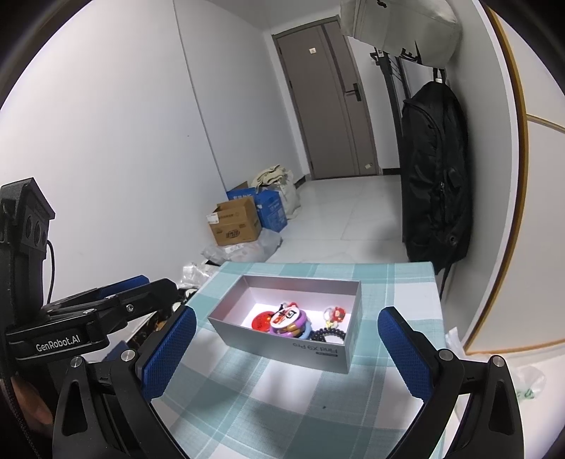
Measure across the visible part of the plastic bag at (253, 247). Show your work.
Physical size: about 45.3 cm
Edges: (212, 261), (281, 239)
Apparent size = sqrt((281 - 212)^2 + (261 - 239)^2) = 72 px
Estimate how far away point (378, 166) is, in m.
2.222
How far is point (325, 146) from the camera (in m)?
2.370
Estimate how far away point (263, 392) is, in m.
0.212
